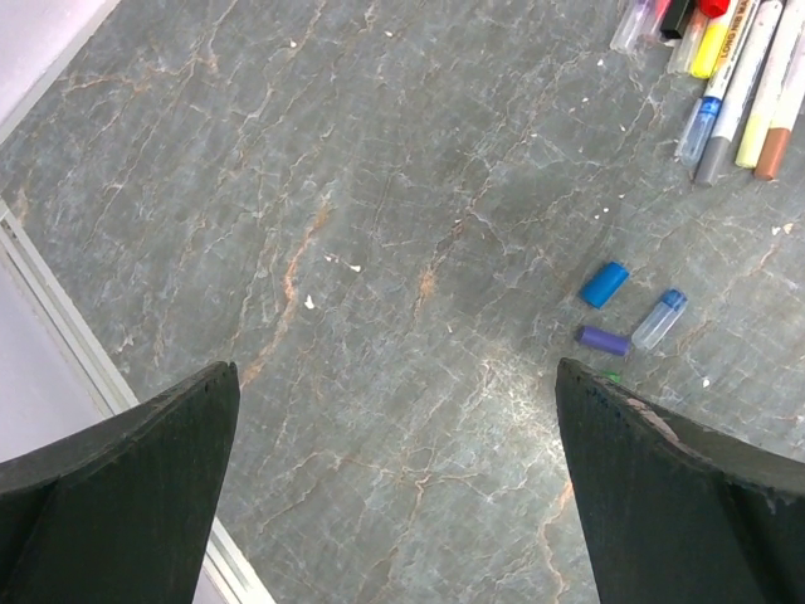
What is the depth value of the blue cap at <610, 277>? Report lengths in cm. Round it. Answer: 36
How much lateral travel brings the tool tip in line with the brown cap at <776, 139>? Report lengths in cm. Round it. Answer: right by 24
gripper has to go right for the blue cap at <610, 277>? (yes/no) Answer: yes
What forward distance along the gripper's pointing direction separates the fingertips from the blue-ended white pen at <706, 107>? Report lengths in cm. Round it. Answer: 23
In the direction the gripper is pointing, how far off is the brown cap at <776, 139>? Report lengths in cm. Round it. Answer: 21
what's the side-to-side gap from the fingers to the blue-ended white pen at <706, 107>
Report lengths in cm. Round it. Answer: right by 20
